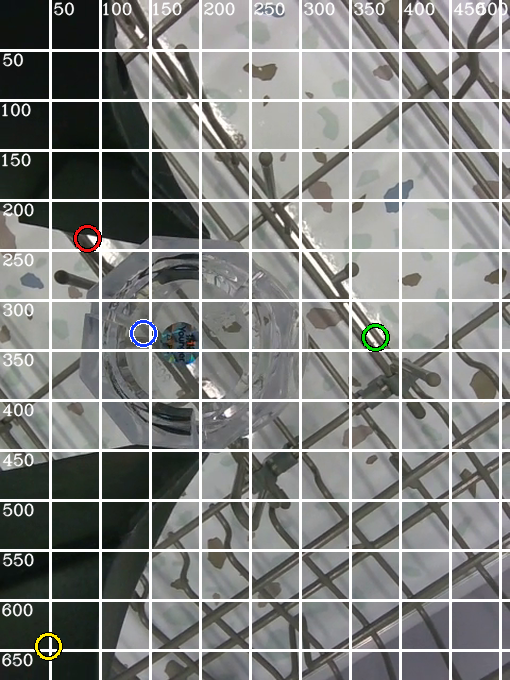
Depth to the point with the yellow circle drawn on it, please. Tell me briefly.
Roughly 0.052 m.
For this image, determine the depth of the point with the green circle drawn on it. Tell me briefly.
Depth: 0.249 m.
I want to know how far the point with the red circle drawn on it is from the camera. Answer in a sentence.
The depth is 0.258 m.
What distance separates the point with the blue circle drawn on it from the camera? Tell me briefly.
Depth: 0.137 m.
